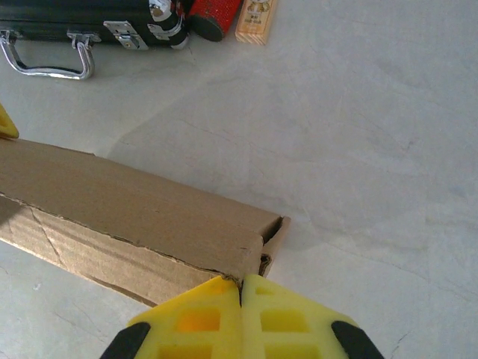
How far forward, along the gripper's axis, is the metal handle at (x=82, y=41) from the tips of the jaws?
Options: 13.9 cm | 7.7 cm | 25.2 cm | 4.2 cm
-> 25.2 cm
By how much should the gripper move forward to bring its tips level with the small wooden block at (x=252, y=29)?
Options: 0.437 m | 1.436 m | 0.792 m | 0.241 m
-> 0.241 m
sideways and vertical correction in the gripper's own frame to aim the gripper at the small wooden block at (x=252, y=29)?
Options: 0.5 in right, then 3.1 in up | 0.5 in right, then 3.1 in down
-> 0.5 in right, then 3.1 in up
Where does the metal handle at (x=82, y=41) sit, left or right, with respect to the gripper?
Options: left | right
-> left
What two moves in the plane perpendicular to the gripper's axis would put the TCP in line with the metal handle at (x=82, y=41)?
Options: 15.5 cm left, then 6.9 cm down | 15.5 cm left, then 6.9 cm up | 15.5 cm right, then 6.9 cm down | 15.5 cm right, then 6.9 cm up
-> 15.5 cm left, then 6.9 cm up
